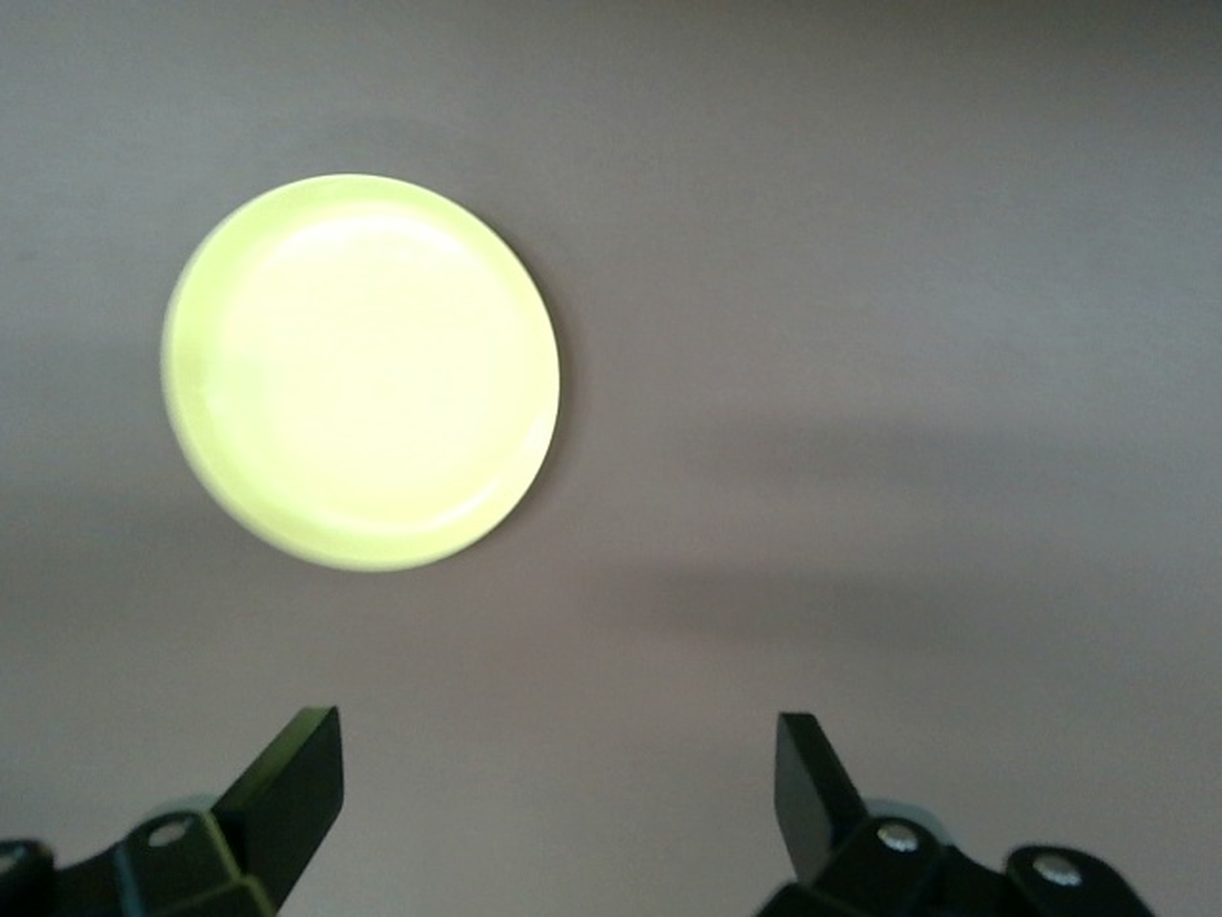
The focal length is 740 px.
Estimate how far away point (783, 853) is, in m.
0.422
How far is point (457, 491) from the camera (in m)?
0.372
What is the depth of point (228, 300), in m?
0.350
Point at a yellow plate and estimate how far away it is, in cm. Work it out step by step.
Location: (363, 371)
Opposite edges: (163, 372), (558, 372)
Size in pixels = 558 - 163 = 395 px
Real size: about 18.9 cm
Distance from the camera = focal length * real size / size in pixels = 740 * 18.9 / 395 = 35.4 cm
